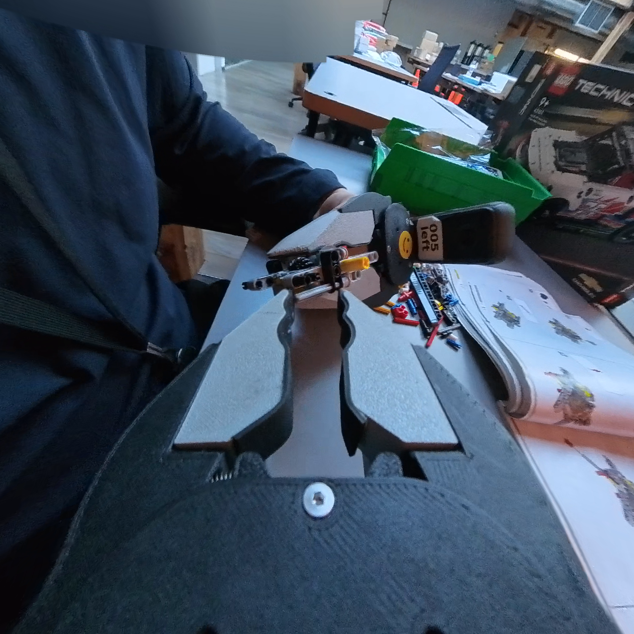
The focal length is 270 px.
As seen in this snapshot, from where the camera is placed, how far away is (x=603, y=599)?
0.566ft

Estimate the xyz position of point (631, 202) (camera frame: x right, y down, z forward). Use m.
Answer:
(0.482, -0.175, 0.408)

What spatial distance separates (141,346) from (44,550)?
128 mm

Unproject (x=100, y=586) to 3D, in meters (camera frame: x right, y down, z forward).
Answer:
(-0.032, 0.040, 0.040)

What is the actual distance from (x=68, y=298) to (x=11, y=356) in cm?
3.7

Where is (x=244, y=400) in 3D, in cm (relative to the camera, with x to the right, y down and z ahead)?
(-2.0, 2.3, 7.4)

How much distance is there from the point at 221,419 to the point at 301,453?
5.63 inches

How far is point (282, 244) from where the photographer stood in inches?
6.71

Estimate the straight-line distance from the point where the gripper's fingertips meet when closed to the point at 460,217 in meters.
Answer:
0.146

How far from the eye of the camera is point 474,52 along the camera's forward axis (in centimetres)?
498.8

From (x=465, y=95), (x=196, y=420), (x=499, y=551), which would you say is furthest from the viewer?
(x=465, y=95)

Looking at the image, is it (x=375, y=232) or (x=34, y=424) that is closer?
(x=34, y=424)

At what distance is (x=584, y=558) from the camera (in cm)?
18.6

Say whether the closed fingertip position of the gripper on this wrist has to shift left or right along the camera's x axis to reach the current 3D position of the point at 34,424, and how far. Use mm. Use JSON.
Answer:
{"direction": "left", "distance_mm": 146}

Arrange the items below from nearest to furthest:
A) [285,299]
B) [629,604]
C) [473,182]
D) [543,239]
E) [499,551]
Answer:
[499,551] → [285,299] → [629,604] → [473,182] → [543,239]

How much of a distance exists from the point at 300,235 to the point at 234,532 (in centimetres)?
16.0

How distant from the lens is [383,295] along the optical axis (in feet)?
0.791

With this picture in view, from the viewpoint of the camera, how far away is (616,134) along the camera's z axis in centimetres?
42.7

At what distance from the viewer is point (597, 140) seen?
1.476 feet

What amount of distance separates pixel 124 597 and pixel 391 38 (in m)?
4.554

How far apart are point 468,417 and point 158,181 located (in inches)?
16.77

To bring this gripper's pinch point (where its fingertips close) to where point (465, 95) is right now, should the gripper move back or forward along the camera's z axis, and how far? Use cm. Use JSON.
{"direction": "forward", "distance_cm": 363.0}

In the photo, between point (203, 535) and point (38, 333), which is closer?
point (203, 535)

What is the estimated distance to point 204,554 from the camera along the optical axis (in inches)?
1.69

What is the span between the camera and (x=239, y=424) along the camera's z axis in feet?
0.220

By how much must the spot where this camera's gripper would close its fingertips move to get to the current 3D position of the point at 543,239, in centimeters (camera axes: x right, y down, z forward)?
(44.5, -13.9, 36.9)
